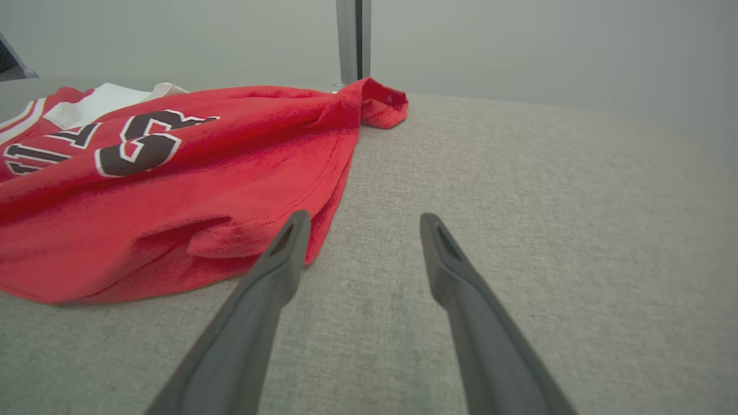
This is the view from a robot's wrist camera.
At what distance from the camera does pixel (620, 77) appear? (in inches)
20.1
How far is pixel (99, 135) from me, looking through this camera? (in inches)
8.1
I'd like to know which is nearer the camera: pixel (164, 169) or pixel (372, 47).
pixel (164, 169)
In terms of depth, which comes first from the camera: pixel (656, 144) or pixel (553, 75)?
pixel (656, 144)
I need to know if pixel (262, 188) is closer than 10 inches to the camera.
yes
